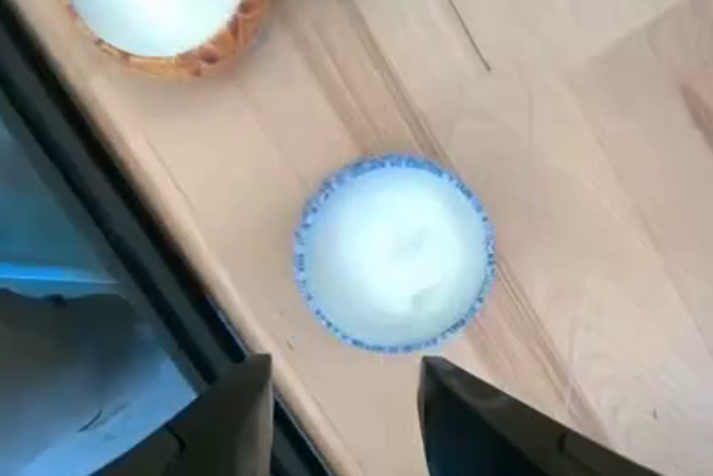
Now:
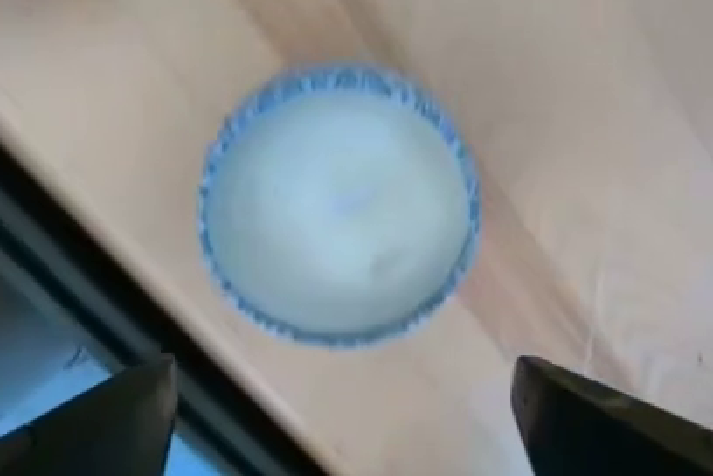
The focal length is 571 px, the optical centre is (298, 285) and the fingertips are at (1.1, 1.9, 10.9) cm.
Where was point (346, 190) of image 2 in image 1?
[401, 238]
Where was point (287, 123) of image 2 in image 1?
[369, 187]
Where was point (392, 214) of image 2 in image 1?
[431, 261]
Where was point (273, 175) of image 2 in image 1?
[352, 223]
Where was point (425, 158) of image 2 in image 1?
[458, 224]
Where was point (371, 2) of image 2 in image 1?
[426, 122]
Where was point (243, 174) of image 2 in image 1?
[333, 218]
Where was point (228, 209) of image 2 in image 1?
[320, 240]
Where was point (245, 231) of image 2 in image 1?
[329, 261]
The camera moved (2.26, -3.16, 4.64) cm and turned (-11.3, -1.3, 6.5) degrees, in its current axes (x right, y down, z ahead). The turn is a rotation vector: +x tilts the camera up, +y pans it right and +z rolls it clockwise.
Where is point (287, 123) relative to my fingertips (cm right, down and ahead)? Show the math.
Match in image 1: (369, 187)
Lens distortion: small
Corrected for the turn = (369, 187) rotated by (11.3, 1.3, -6.5) degrees = (368, 56)
Disparity in x = 368 - 287 = 81 px
Pixels from centre = 368 - 298 = 70 px
Depth = (focal length * move right - pixels from centre * move ahead) / disparity = (571 * 2.26 - 70 * 4.64) / 81 = (1290.46 - 324.8) / 81 = 965.66 / 81 = 11.9 cm
Right of the camera = (x - centre x) * depth / focal length = (287 - 298) * 11.9 / 571 = -0.2 cm
Down from the camera = (y - centre y) * depth / focal length = (123 - 285) * 11.9 / 571 = -3.4 cm
Offset = (right, down, depth) - fingertips = (-0.2, -3.4, 11.9) - (1.1, 1.9, 10.9) = (-1.3, -5.3, 1.0) cm
If I closed now, would that point be between the fingertips? no
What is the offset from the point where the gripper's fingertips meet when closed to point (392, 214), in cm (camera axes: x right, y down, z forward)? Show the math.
Match in image 1: (431, 261)
Lens distortion: small
Corrected for the turn = (431, 261) rotated by (11.3, 1.3, -6.5) degrees = (439, 129)
Disparity in y = 129 - 214 = -85 px
Pixels from centre = 129 - 285 = -156 px
Depth = (focal length * move down - pixels from centre * move ahead) / disparity = (571 * (-3.16) - (-156) * 4.64) / (-85) = (-1804.36 - (-723.84)) / (-85) = -1080.52 / (-85) = 12.7 cm
Right of the camera = (x - centre x) * depth / focal length = (392 - 298) * 12.7 / 571 = 2.1 cm
Down from the camera = (y - centre y) * depth / focal length = (214 - 285) * 12.7 / 571 = -1.6 cm
Offset = (right, down, depth) - fingertips = (2.1, -1.6, 12.7) - (1.1, 1.9, 10.9) = (1.0, -3.5, 1.8) cm
If I closed now, would that point be between the fingertips? no
